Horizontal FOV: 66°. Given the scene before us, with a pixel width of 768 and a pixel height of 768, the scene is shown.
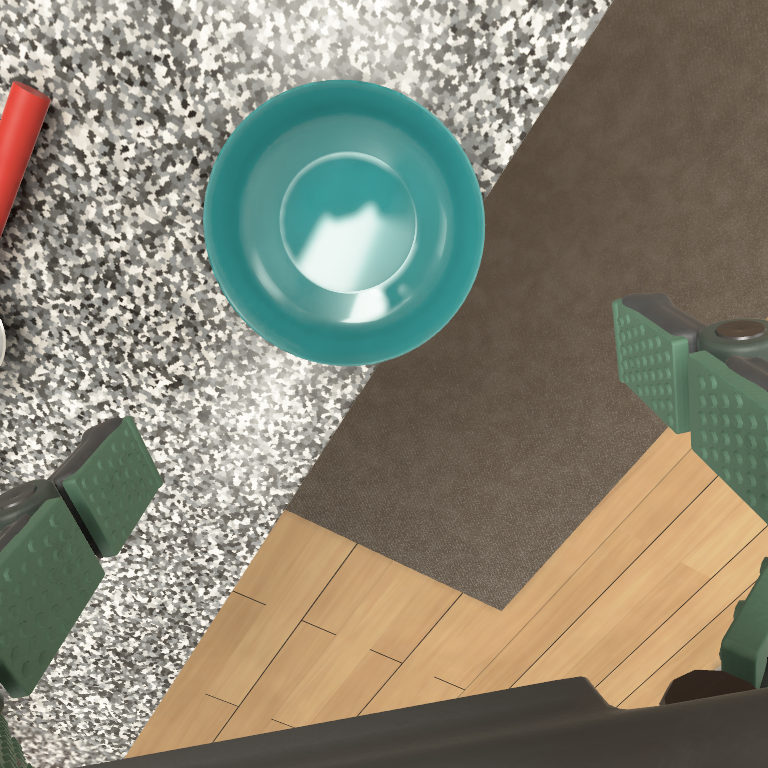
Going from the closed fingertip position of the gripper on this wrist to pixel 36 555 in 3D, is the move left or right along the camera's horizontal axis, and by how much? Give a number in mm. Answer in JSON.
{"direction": "left", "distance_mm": 70}

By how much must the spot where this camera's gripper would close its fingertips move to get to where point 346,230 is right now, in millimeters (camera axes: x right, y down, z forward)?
(-24, -113, 249)

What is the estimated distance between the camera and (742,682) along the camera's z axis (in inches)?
1.92

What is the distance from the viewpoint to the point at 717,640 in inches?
72.33

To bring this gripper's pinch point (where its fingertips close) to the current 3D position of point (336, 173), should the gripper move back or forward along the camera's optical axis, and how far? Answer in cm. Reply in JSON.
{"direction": "forward", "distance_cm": 23.3}

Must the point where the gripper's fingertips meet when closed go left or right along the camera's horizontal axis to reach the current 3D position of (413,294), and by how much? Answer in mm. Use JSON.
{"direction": "right", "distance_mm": 25}

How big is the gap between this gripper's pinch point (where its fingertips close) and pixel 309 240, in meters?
0.28

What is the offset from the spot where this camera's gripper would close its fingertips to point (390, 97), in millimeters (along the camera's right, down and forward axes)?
(7, -173, 178)

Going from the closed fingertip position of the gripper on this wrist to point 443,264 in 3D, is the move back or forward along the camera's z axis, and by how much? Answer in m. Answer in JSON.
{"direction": "forward", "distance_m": 0.248}

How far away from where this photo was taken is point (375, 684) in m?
1.91

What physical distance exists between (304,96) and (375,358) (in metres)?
0.17

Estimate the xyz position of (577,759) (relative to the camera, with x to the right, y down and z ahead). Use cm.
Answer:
(1.3, 2.5, 3.9)

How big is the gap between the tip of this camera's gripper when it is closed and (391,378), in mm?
1271

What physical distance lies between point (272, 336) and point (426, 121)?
17.1 centimetres

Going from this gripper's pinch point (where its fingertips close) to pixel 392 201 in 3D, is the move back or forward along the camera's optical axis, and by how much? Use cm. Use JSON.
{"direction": "forward", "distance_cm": 24.1}

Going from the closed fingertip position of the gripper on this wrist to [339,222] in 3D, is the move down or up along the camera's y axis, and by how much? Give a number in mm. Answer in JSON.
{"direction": "up", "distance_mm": 118}

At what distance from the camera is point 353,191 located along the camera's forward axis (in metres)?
0.41

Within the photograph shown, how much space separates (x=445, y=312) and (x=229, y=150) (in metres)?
0.17

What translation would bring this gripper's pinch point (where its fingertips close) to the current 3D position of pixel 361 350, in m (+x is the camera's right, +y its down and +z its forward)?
(-0.013, -0.028, 0.252)

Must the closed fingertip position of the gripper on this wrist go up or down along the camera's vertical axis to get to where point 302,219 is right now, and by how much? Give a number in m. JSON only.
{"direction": "up", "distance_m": 0.120}
